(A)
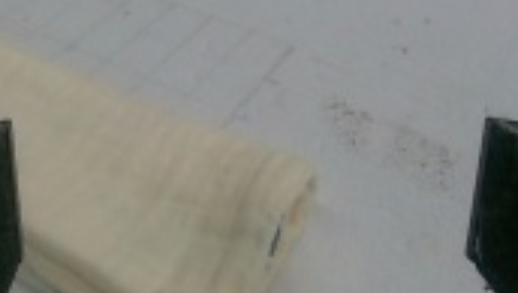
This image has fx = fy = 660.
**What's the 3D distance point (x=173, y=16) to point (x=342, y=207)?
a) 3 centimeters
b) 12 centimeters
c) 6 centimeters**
b

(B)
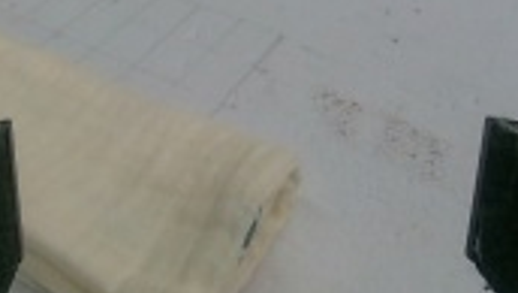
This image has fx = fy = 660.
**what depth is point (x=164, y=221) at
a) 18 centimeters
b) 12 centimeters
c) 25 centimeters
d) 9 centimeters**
a

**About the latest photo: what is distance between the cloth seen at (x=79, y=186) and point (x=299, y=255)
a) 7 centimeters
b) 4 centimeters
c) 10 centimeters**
a

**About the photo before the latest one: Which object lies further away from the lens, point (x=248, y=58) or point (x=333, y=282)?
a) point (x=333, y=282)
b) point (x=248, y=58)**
b

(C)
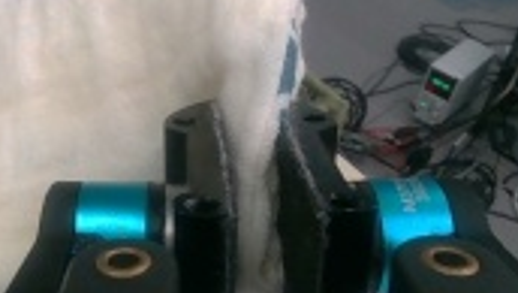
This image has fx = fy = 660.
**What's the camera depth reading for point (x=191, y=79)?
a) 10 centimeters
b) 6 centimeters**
a

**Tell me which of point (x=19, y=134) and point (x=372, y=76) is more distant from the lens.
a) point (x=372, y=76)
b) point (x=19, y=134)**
a

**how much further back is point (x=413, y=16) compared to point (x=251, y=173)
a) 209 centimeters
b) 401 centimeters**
a

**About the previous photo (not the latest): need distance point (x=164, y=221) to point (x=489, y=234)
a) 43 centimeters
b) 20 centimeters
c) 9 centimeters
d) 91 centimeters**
c

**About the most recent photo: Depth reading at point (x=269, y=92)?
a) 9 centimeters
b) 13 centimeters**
a

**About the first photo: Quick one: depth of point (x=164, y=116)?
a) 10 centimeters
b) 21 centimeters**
b

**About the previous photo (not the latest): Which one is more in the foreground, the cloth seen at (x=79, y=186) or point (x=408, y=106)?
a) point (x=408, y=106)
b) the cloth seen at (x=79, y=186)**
b

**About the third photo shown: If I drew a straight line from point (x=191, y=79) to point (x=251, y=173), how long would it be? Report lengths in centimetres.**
2 centimeters

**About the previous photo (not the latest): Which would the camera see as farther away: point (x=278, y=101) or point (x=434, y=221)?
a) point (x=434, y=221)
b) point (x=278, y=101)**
b

